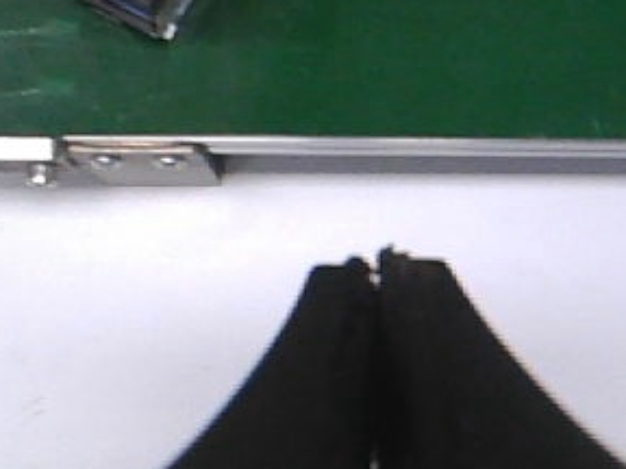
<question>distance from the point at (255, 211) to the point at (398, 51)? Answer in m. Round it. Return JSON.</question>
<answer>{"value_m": 0.09}</answer>
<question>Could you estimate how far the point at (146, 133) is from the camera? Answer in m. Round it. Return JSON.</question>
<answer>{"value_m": 0.26}</answer>
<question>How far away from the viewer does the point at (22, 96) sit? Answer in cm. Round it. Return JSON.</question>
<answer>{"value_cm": 26}</answer>
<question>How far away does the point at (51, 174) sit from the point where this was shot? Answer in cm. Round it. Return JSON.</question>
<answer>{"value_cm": 27}</answer>
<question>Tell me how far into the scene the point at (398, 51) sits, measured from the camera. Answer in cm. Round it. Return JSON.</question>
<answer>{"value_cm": 26}</answer>
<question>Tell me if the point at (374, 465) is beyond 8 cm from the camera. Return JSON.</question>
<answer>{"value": true}</answer>
